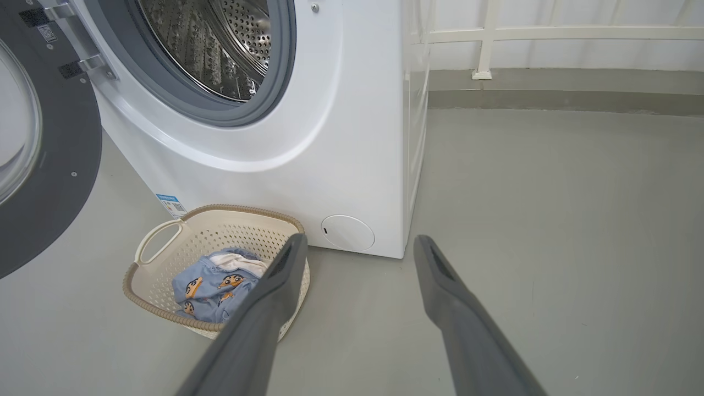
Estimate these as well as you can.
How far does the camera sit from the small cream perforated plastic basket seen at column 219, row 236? 557 mm
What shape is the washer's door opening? Round.
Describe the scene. A white front-loading washing machine stands on a smooth grey floor with its door open. In front of it is a cream basket holding a blue patterned cloth item. Two dark gripper fingers reach in from the bottom, and a white railing is in the background.
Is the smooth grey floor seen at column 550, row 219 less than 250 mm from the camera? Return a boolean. false
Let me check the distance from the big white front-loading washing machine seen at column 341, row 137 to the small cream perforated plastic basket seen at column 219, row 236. 361 mm
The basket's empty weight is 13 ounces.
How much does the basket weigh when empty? 13 ounces.
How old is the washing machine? The photo doesn't show how old the washing machine is.
